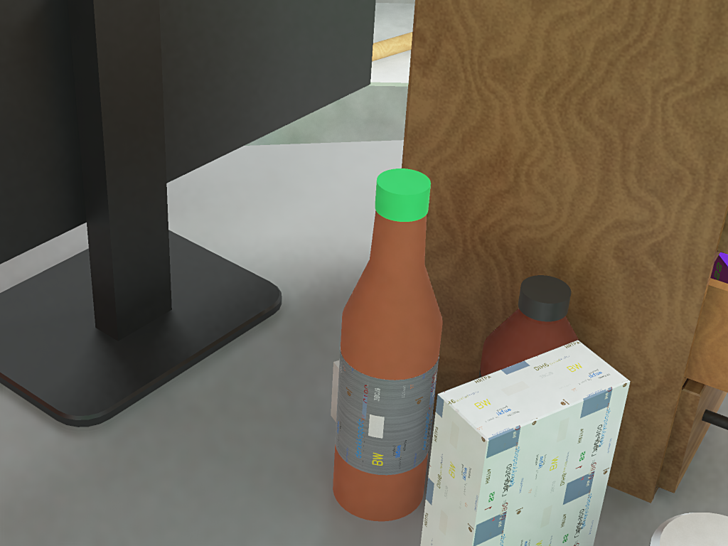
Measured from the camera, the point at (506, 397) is 58.8 cm away.
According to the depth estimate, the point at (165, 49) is 85.2 cm from the camera.
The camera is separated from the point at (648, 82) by 65.8 cm.
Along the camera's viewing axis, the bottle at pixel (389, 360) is 69.5 cm out.
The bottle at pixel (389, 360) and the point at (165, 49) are 30.4 cm apart.
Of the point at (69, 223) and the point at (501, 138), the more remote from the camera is the point at (69, 223).
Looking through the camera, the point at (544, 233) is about 73.8 cm away.
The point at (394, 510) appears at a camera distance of 76.3 cm.
